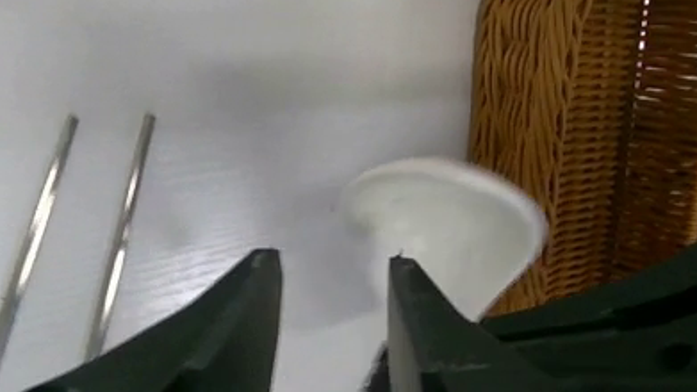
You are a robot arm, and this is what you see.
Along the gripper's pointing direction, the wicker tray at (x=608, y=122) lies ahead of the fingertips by 19.9 centimeters.
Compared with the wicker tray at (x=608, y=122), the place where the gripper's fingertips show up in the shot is lower.
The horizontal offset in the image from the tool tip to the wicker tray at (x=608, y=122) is 14.6 centimeters right.
